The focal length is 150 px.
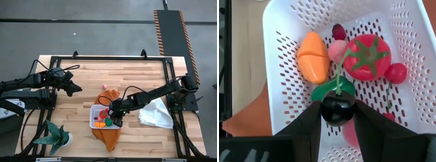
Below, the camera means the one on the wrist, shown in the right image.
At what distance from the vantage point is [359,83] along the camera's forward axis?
200mm

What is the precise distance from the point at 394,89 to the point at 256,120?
7.99 inches

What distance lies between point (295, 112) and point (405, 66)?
0.466ft

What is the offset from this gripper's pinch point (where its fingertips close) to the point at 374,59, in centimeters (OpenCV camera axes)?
(4.1, -4.2, 4.5)

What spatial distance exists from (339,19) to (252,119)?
201 mm

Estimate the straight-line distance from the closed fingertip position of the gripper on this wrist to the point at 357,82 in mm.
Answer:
99

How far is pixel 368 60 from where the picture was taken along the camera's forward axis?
0.512 feet

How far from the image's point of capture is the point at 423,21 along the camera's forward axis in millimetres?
110

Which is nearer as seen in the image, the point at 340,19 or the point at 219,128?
the point at 340,19

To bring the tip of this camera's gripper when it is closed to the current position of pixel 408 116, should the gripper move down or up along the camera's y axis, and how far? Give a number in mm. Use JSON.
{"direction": "down", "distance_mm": 24}

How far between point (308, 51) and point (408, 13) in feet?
0.381

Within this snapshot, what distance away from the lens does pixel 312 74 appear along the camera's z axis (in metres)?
0.190

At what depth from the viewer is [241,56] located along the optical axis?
0.983 ft

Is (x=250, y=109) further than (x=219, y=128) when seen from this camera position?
No

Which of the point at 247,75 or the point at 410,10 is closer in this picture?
the point at 410,10

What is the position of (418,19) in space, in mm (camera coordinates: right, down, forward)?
(72, -49, 117)

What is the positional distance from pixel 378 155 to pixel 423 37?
0.325ft

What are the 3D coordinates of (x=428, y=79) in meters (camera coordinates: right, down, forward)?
(0.085, -0.001, 0.124)

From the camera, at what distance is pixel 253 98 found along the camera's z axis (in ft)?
0.876

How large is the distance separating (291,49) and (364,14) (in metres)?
0.114

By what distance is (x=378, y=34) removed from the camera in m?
0.203

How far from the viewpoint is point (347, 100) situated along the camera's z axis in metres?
0.095

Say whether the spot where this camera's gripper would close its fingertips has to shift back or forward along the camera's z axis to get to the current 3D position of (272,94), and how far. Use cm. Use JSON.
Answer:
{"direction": "forward", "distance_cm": 3.9}

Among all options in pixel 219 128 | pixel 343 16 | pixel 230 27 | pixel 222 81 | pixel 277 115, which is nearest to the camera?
pixel 277 115

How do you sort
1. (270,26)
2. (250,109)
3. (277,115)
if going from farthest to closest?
(250,109)
(270,26)
(277,115)

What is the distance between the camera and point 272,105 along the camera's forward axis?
14.5 centimetres

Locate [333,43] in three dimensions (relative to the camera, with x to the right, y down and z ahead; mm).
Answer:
(7, -50, 193)
